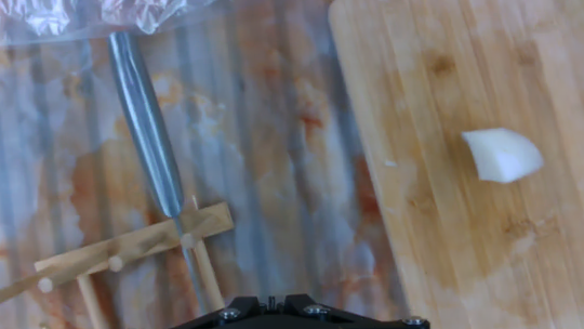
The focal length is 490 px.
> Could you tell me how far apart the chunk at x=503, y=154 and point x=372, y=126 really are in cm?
9.0 centimeters
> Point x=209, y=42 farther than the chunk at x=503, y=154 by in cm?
6.1 centimeters
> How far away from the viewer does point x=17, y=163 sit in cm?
38.4 centimeters
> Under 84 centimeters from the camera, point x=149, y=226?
yes
